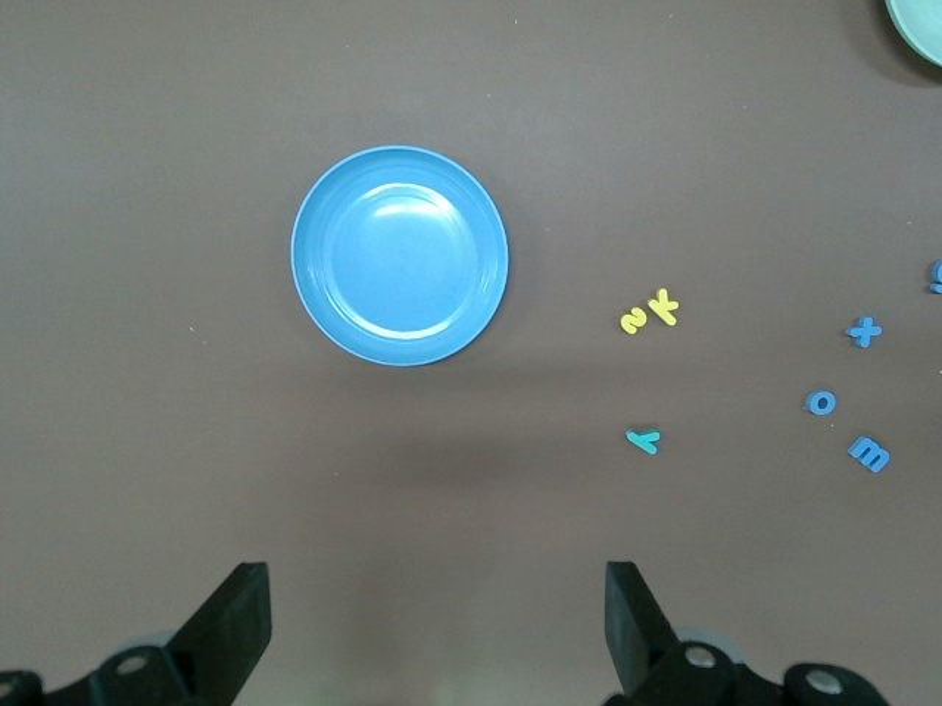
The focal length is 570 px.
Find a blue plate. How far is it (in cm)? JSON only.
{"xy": [401, 239], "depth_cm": 53.2}
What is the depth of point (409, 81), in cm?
50.8
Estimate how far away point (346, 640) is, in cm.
62.9
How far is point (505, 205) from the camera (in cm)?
53.0
